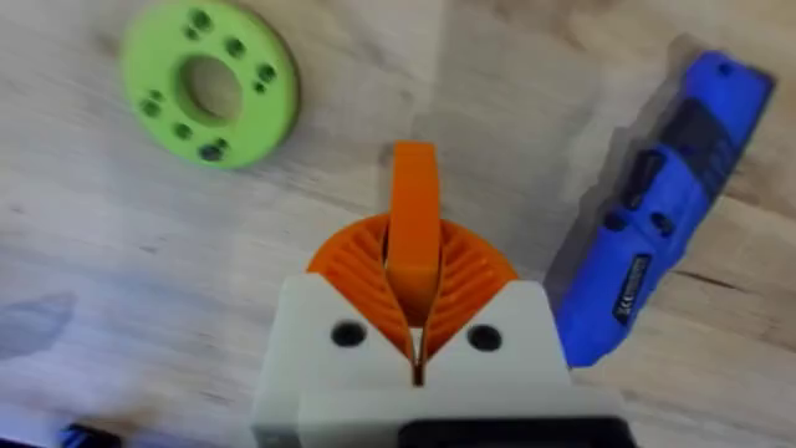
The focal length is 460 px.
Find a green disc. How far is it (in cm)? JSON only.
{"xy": [183, 31], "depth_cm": 23.3}
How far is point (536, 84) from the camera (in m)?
0.267
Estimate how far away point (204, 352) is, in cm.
35.4
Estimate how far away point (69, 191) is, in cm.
29.5
